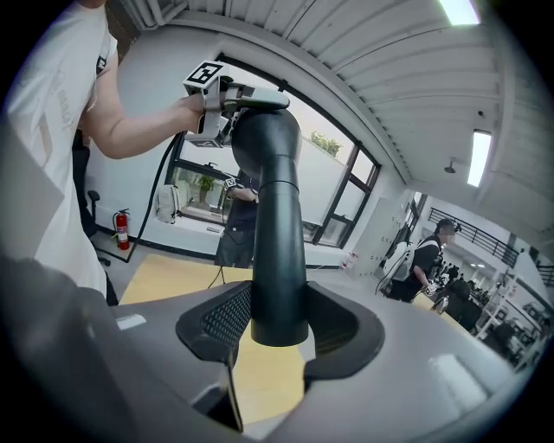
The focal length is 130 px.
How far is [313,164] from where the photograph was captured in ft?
6.52

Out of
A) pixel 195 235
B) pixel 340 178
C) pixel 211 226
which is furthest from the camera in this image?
pixel 340 178

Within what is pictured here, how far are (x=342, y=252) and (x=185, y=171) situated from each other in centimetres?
321.2

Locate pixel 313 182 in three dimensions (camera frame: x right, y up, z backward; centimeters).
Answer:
(59.2, 58.3, -211.0)

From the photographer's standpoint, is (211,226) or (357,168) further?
(357,168)

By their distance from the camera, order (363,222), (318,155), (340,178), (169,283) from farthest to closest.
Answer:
(363,222)
(340,178)
(318,155)
(169,283)

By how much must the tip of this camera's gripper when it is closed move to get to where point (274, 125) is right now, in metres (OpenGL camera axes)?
(0.002, 0.191, -0.064)

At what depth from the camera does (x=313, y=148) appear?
1882 mm

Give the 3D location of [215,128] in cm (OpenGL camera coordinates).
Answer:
(-10.3, 14.7, -17.9)

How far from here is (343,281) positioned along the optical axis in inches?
89.07

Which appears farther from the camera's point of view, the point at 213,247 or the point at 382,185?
the point at 382,185

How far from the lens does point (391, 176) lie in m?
2.37

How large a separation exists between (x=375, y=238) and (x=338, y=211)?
95.9 centimetres

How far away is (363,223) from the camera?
257.8 centimetres

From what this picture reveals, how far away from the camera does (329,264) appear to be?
99.16 inches

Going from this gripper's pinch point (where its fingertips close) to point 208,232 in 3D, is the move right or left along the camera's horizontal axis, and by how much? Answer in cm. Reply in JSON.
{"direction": "left", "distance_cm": 87.0}

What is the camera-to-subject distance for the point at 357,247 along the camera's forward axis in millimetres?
2549

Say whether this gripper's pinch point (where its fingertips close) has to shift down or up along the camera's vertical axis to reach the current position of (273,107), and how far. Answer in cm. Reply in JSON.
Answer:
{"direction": "up", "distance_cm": 23.4}

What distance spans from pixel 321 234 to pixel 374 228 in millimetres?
1146

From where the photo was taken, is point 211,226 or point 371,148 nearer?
point 211,226

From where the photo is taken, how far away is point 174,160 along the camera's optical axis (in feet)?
4.14

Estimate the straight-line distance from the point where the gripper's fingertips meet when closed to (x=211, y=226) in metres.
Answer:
1.81

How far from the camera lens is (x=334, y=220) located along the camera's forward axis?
2.65m

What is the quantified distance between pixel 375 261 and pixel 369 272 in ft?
0.98

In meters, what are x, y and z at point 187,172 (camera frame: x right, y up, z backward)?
(-1.151, 0.573, -1.416)

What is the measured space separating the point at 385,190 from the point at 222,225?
10.977ft

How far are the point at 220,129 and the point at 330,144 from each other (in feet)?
7.55
